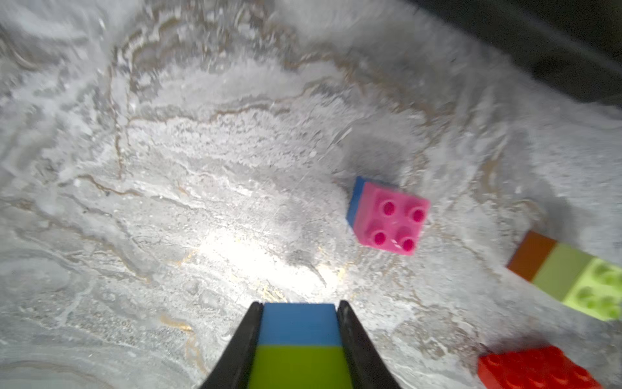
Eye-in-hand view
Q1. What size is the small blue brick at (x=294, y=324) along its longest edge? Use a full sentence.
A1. The longest side of the small blue brick at (x=294, y=324) is approximately 2.8 centimeters.

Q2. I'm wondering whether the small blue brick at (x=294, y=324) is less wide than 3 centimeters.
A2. yes

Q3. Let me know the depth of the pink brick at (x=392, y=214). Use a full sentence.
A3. In this image, the depth of the pink brick at (x=392, y=214) is roughly 11.5 centimeters.

